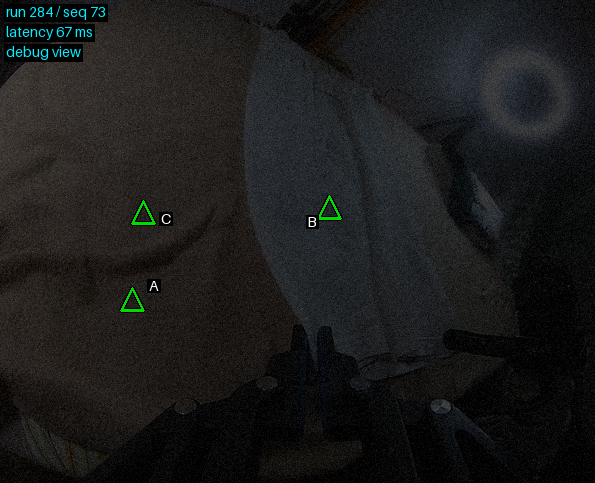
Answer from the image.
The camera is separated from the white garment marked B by 0.20 m.
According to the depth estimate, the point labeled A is 0.10 m from the camera.
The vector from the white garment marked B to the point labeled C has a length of 0.13 m.
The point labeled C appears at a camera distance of 0.12 m.
